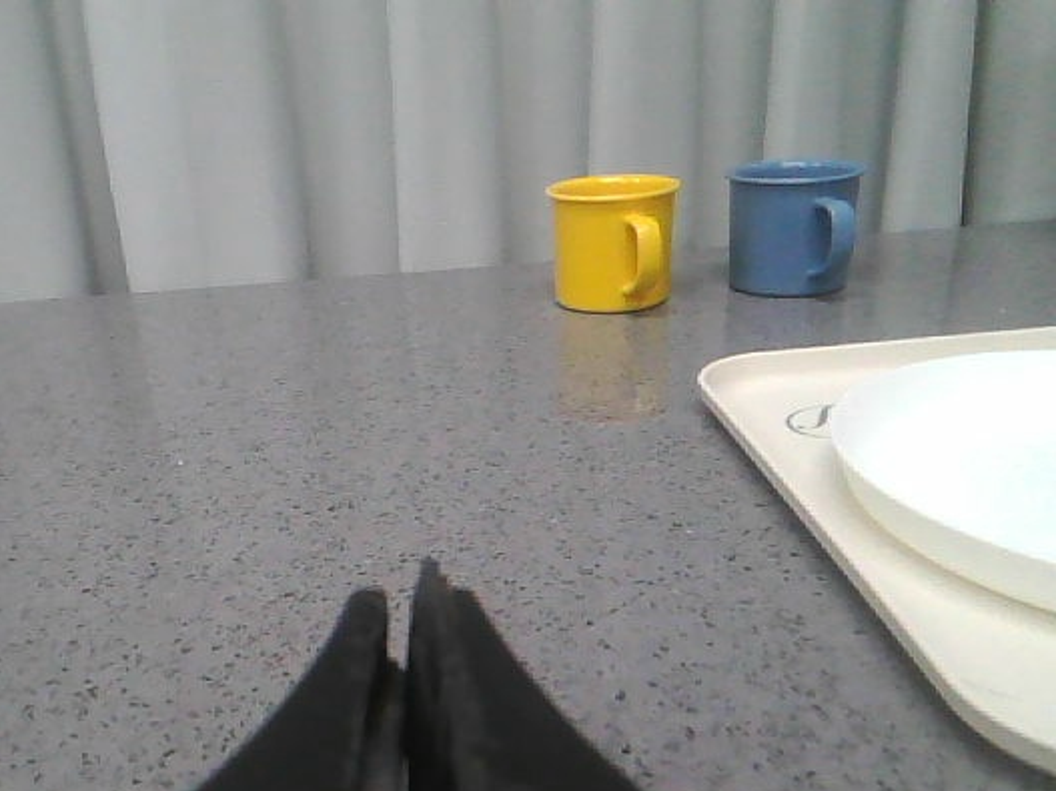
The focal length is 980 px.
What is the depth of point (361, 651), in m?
0.104
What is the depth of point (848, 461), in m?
0.311
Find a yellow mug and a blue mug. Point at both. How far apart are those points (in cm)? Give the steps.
Yellow mug: at (616, 241), depth ~ 54.4 cm
Blue mug: at (794, 225), depth ~ 54.7 cm
Gap in the image plane ~ 9.9 cm
Depth gap = 54.7 - 54.4 = 0.3 cm
Straight-line distance = sqrt(gap in the image plane**2 + depth gap**2) = sqrt(9.9**2 + 0.3**2) = 9.9 cm
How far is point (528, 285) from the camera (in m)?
0.645
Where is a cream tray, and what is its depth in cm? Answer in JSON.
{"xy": [776, 411], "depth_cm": 40.6}
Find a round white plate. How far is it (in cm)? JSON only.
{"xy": [956, 471], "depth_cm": 34.0}
